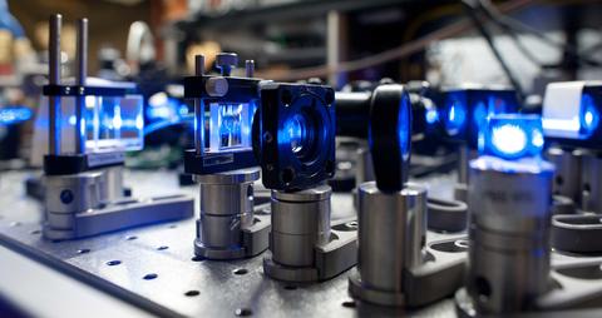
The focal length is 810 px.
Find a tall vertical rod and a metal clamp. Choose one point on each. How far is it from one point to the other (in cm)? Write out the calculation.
Tall vertical rod: at (54, 82), depth ≈ 36.3 cm
Metal clamp: at (103, 205), depth ≈ 38.6 cm
Offset across the image ≈ 6.0 cm
Depth offset = 38.6 - 36.3 = 2.3 cm
Distance = √(offset across the image² + depth offset²) = √(6.0² + 2.3²) = 6.4 cm
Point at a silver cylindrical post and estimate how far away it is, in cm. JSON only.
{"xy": [508, 233], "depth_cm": 25.0}
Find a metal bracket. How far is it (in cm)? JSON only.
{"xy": [117, 217], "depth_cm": 37.8}
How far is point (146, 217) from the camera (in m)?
0.391
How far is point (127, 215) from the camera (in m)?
0.383
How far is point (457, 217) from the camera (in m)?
0.374
